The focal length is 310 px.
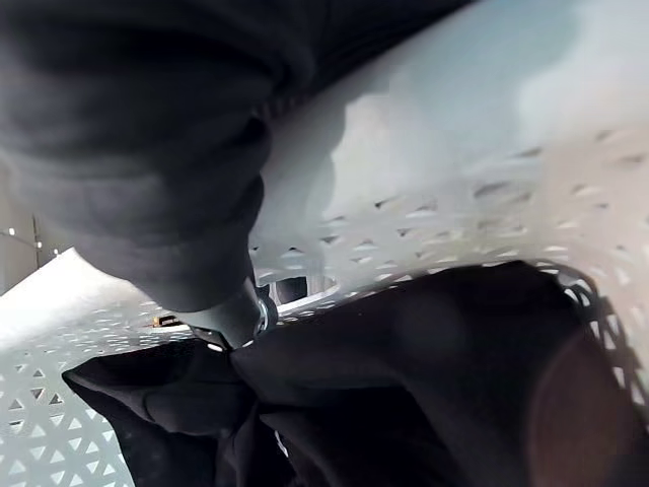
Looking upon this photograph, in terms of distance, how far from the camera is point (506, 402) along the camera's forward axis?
0.454 feet

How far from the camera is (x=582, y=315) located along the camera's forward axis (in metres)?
0.151

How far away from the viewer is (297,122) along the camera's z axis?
0.063 meters

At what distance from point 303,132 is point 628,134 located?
0.069m

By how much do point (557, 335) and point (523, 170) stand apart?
11.3 cm

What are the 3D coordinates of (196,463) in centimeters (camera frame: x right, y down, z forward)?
(-8.0, 13.9, 20.4)

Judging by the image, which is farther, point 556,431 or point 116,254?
point 556,431

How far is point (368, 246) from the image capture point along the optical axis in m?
0.114

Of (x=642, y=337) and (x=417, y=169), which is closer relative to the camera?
(x=417, y=169)

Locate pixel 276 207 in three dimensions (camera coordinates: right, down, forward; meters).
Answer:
(-0.012, -0.014, 0.089)

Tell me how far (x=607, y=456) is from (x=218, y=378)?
0.205 meters

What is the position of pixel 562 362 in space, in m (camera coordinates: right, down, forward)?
(0.115, 0.050, 0.142)

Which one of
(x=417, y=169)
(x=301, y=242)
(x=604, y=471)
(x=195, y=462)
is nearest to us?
(x=417, y=169)

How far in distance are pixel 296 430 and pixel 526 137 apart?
15.9 cm

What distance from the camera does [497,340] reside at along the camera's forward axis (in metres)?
0.148

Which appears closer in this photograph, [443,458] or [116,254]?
[116,254]

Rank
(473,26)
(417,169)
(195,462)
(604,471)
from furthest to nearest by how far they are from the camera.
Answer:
(195,462) → (604,471) → (417,169) → (473,26)

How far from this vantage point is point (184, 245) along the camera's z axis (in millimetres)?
65

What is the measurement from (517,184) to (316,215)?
5.6 centimetres

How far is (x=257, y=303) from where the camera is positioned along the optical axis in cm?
11.0

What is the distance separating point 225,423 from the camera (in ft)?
0.617

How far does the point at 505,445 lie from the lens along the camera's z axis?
0.135 metres

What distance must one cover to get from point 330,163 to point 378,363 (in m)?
0.111
